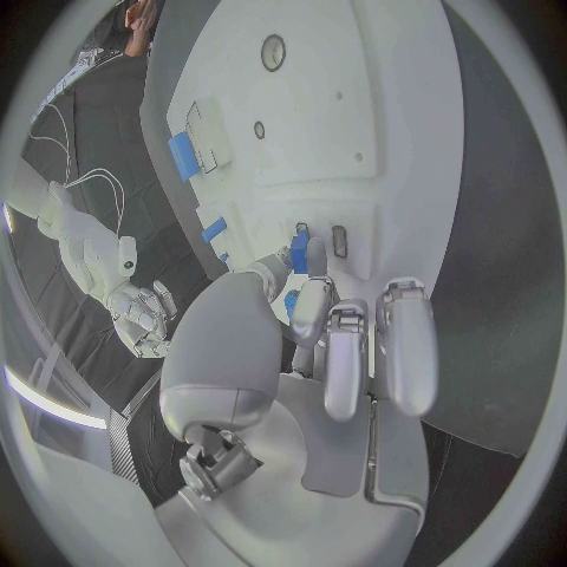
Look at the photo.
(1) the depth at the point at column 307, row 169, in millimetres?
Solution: Approx. 103 mm
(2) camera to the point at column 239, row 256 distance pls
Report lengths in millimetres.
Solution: Approx. 260 mm
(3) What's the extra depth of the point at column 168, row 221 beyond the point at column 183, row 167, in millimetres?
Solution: Approx. 669 mm
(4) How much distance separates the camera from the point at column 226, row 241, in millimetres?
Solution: Approx. 261 mm
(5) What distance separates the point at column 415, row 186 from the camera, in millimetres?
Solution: Approx. 68 mm
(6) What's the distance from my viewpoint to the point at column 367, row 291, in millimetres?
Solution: Approx. 135 mm
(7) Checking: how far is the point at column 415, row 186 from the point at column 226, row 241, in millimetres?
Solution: Approx. 262 mm
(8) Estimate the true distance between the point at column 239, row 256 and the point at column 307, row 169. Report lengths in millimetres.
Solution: Approx. 186 mm
